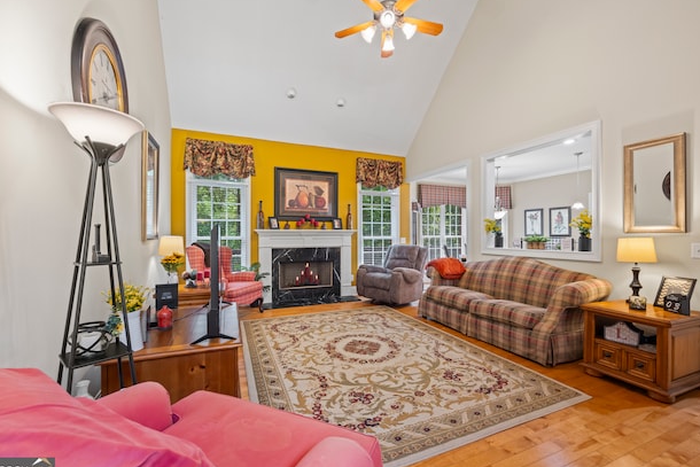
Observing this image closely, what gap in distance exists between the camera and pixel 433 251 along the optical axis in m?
8.02

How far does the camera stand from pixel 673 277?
2.70 meters

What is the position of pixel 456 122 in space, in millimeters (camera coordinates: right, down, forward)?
(1697, -1778, 5181)

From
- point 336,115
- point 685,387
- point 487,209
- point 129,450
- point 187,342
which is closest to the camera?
point 129,450

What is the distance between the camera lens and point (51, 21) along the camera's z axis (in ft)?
4.98

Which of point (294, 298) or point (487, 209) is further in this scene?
point (294, 298)

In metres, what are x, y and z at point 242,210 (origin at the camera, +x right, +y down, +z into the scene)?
(-1.84, -0.39, 5.54)

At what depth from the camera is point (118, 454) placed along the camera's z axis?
1.62ft

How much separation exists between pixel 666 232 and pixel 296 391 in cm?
333

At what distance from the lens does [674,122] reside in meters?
2.72

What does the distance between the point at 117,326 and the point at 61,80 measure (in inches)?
48.9

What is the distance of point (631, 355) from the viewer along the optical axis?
8.03 ft

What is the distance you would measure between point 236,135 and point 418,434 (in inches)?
201

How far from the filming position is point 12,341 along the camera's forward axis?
4.12 ft

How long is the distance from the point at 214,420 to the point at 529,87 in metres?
4.59

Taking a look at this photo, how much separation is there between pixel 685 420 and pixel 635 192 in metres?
1.90

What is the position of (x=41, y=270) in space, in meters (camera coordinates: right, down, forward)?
(-1.39, 0.17, 1.46)

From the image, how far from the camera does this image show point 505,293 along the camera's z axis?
3.86m

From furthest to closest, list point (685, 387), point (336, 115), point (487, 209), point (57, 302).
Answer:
point (336, 115) > point (487, 209) > point (685, 387) > point (57, 302)

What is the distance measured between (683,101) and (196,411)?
4036 mm

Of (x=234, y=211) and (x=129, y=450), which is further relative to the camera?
(x=234, y=211)

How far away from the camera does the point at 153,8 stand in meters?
3.57

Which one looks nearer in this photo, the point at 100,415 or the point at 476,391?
the point at 100,415
